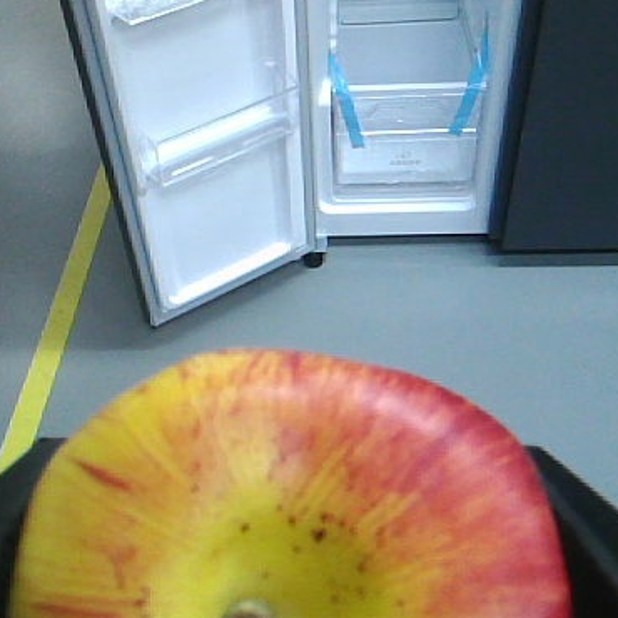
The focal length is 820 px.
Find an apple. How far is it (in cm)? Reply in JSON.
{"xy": [283, 535], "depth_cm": 8.9}
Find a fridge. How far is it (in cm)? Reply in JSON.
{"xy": [298, 81], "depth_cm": 139.8}
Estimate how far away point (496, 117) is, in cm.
156.2
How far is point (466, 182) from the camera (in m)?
1.726
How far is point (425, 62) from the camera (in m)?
1.788
